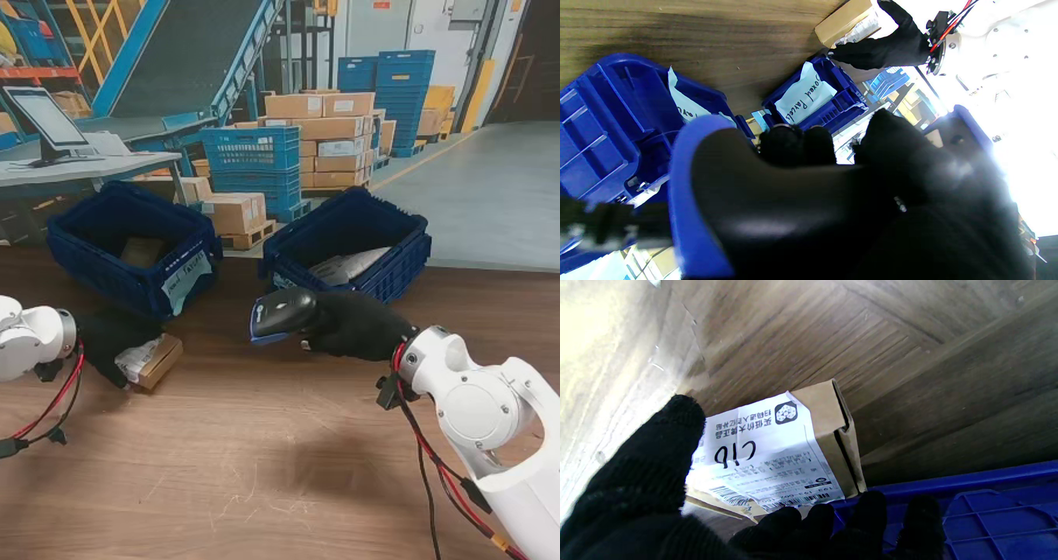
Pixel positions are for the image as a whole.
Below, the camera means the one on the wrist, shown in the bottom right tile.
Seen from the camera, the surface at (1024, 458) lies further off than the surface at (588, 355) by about 8 cm.
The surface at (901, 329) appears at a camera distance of 10 cm.
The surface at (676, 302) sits 9 cm from the camera.
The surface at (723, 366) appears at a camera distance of 12 cm.
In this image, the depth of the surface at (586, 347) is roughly 10 cm.
